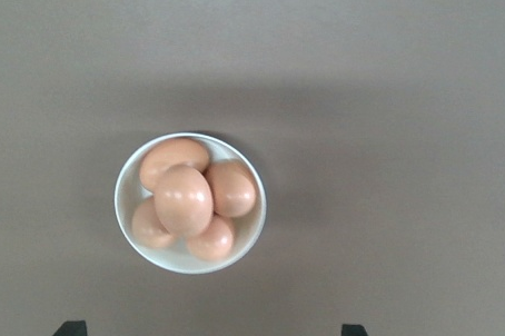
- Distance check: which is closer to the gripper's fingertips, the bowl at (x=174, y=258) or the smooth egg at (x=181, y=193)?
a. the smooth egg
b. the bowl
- a.
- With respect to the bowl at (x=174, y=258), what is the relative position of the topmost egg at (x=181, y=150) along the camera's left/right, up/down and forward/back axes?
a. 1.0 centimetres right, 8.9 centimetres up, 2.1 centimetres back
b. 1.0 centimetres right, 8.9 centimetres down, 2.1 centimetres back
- a.
